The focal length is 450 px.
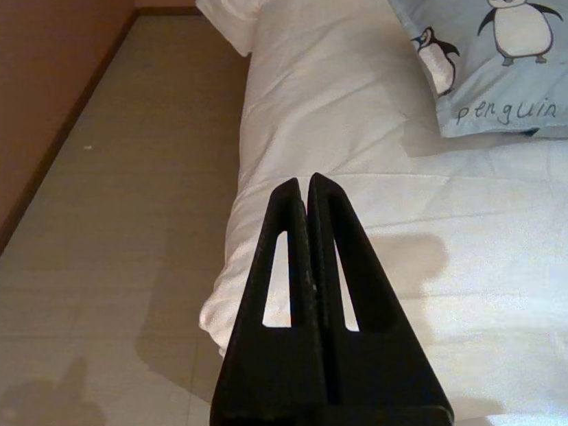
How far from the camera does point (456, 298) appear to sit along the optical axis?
0.41 m

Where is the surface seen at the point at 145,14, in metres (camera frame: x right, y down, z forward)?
(-0.702, -1.006, 2.223)

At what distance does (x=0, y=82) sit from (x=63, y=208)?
1.234 ft

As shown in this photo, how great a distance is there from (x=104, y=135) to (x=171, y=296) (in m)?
0.73

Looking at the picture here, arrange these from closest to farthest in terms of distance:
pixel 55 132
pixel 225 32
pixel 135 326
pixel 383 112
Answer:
1. pixel 383 112
2. pixel 135 326
3. pixel 225 32
4. pixel 55 132

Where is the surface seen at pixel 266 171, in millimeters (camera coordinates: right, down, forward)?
(-21, -49, 524)

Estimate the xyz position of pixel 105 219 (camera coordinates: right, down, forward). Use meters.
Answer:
(-0.507, 0.019, 1.244)

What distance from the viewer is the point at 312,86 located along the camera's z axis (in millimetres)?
648

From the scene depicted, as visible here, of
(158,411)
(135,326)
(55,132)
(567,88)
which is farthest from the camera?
(55,132)

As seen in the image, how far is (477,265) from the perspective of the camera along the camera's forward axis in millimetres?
427

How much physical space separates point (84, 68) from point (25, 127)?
1.625 feet

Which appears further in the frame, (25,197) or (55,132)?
(55,132)

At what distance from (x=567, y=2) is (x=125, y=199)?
1.13 metres

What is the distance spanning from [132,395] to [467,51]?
2.827ft

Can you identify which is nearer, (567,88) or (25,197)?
(567,88)

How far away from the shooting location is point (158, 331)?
100.8 cm

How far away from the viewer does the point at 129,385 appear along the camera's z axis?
0.92 m

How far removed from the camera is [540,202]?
1.560 feet

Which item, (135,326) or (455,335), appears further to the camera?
(135,326)

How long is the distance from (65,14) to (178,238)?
95.5 centimetres

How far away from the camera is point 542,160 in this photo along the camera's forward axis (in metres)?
0.52

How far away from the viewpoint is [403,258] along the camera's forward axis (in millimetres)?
433

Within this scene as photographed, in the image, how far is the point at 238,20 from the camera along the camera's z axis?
3.402ft
